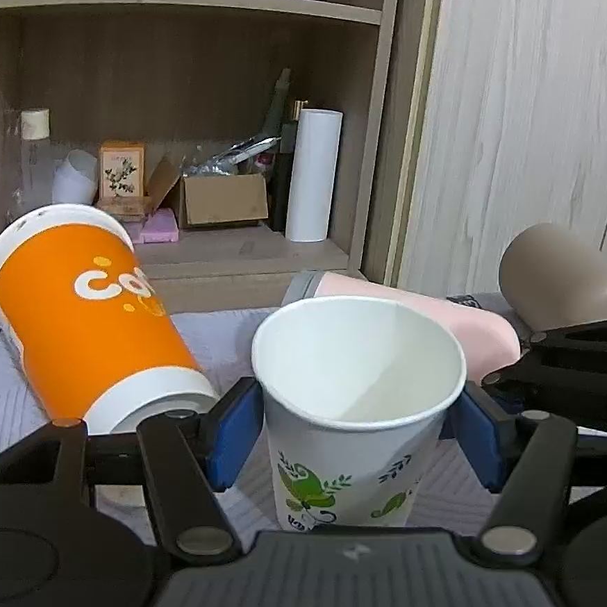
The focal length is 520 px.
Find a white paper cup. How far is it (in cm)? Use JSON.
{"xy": [360, 378], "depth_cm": 17.4}
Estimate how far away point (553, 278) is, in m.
0.319
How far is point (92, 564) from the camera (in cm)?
4.9
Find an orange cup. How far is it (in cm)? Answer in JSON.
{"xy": [105, 356], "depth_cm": 16.7}
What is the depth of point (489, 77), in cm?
58.0
